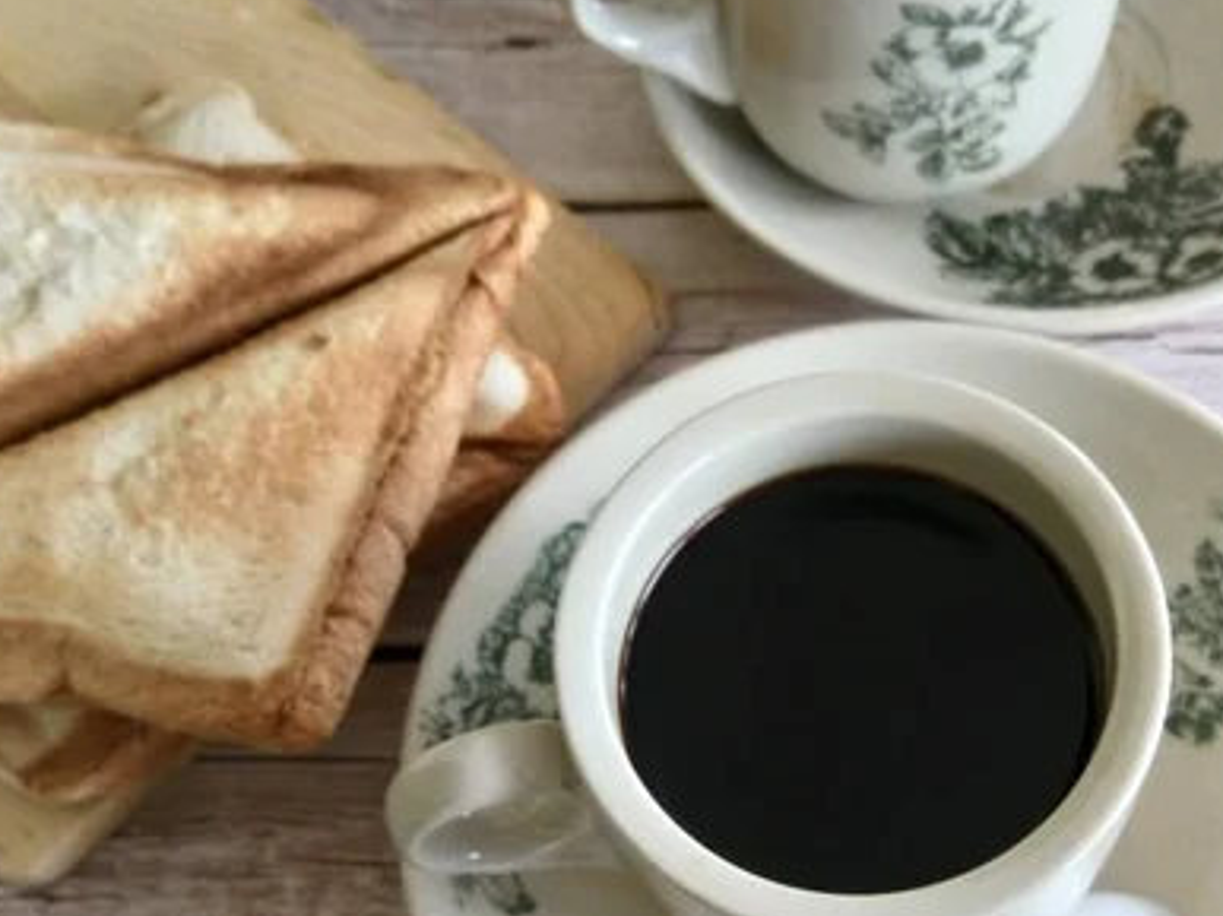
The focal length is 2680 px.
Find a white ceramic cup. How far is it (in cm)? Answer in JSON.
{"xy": [749, 901], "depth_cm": 33.3}
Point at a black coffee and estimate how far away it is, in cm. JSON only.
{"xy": [863, 683], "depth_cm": 36.1}
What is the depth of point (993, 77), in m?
0.428
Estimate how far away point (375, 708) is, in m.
0.424
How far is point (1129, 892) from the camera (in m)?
0.381
